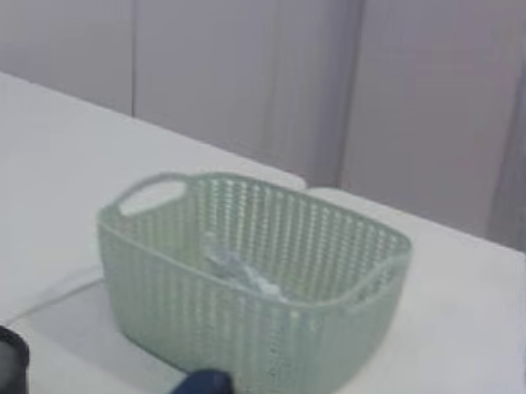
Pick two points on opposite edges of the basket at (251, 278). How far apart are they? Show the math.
True size ~ 21.1 cm
Edges: (97, 229), (383, 336)
Size in pixels = sqrt((383 - 97)**2 + (336 - 229)**2) = 305 px
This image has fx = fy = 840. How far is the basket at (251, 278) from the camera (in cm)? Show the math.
Depth = focal length * true size / size in pixels = 840 * 21.1 / 305 = 58.1 cm
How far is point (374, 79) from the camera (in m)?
1.989
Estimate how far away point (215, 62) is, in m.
1.590
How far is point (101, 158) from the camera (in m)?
0.930
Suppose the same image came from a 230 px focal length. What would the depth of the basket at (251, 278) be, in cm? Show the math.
Depth = focal length * true size / size in pixels = 230 * 21.1 / 305 = 15.9 cm
